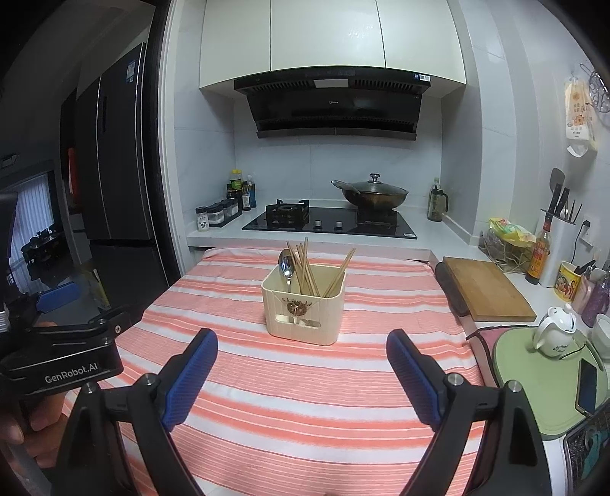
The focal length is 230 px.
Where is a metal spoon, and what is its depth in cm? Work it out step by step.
Location: (284, 262)
Edge pixels: (282, 250), (291, 287)
Apparent span = √((291 − 282)² + (287 − 250)²) = 38 px
True span ≈ 8.8 cm
Depth = focal length × true span ÷ apparent span = 230 × 8.8 ÷ 38 = 53.3 cm
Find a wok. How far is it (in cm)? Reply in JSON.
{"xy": [373, 195], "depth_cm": 90.1}
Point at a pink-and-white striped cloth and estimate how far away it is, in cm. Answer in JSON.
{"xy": [284, 417], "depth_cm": 32.1}
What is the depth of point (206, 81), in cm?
81.3
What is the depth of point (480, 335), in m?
0.36
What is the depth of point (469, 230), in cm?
81.5
